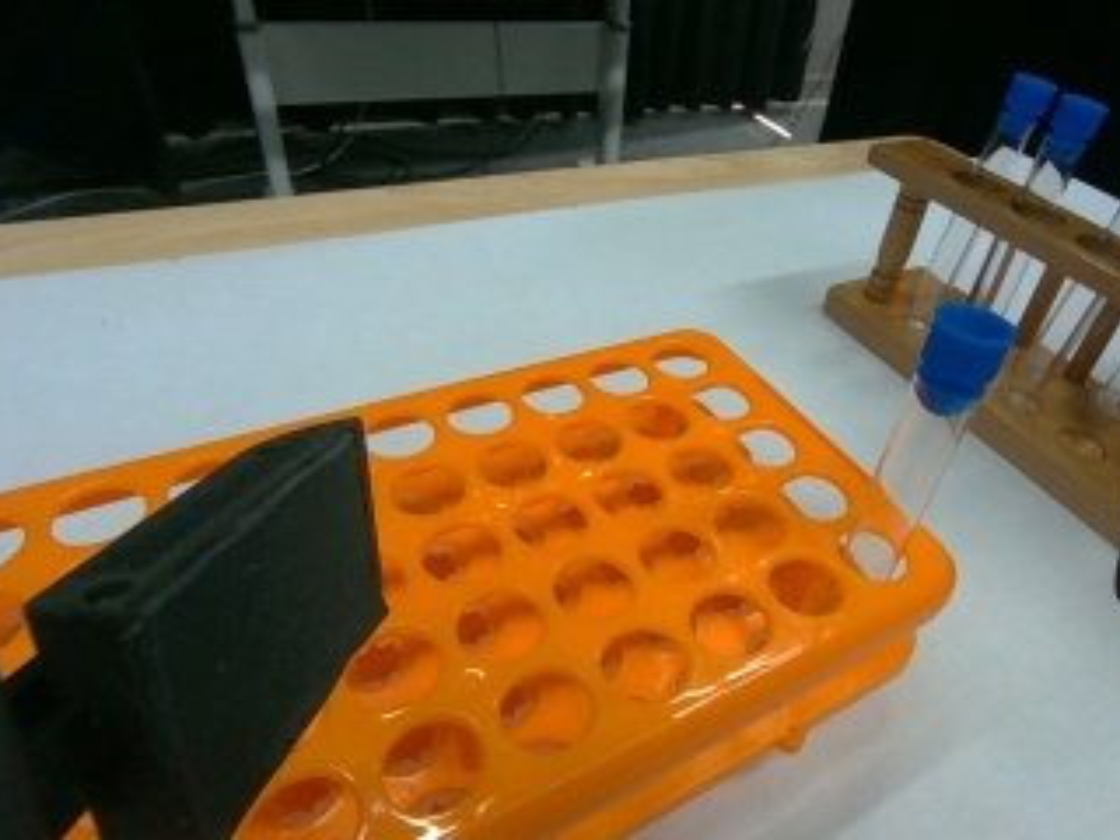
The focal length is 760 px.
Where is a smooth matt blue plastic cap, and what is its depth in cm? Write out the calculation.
Position in the image: (971, 337)
Opposite edges: (932, 411), (982, 311)
Apparent size = sqrt((982 - 932)^2 + (411 - 311)^2) = 112 px
Actual size ≈ 2.2 cm
Depth = focal length * actual size / apparent size = 760 * 2.2 / 112 = 14.9 cm
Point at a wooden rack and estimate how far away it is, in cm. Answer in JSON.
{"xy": [1076, 446], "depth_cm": 29.8}
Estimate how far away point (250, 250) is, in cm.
35.4
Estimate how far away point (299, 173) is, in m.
1.761
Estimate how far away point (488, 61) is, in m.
1.630
